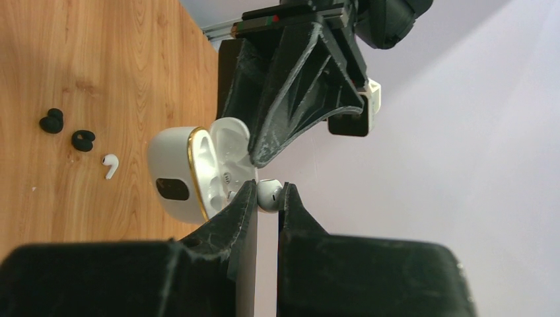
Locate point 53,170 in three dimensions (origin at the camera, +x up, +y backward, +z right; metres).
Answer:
(-0.014, -0.288, -0.230)

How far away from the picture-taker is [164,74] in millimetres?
527

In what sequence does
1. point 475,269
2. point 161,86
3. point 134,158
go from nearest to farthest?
point 134,158 → point 161,86 → point 475,269

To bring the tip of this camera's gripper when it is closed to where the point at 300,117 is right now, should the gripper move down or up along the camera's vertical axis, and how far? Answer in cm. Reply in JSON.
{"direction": "up", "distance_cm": 4.3}

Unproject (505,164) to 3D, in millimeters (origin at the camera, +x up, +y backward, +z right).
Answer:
(-16, -605, 493)

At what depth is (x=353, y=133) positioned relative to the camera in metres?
0.271

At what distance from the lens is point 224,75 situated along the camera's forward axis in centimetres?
17.5

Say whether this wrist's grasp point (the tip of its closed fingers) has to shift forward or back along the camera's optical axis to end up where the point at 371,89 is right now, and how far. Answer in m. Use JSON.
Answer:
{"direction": "forward", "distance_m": 0.091}

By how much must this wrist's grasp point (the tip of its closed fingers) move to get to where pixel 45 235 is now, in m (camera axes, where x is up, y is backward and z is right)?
(-0.058, -0.122, -0.218)

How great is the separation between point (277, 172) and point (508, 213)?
50.2 centimetres

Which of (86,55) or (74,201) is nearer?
(74,201)

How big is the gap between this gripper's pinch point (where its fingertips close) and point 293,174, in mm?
553

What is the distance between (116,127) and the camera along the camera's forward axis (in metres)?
0.385

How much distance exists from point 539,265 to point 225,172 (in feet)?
2.313

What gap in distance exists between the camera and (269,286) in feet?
2.128

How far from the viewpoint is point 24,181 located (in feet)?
0.854

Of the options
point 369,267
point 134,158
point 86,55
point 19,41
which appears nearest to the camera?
point 369,267

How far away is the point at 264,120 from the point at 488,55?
75.3cm

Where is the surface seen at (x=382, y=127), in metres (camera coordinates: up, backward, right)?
(0.070, -0.678, 0.253)

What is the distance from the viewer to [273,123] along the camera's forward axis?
0.153m

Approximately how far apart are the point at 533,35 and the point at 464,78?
7.08 inches

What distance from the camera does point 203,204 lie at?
0.456 ft

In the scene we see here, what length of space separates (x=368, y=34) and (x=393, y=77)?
0.500m

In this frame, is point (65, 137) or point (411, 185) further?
point (411, 185)

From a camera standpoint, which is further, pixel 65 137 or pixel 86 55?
pixel 86 55

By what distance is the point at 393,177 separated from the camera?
2.124 feet

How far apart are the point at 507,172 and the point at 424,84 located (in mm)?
261
